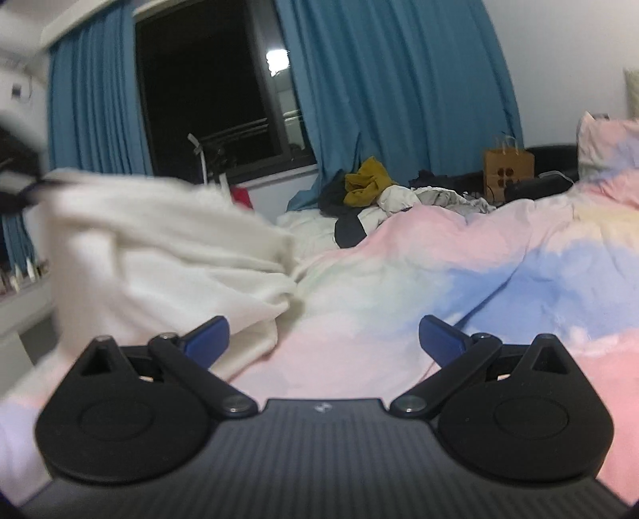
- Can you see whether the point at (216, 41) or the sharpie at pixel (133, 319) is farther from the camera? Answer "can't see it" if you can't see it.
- can't see it
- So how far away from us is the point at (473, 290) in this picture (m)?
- 0.35 m
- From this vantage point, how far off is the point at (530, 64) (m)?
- 1.23 m
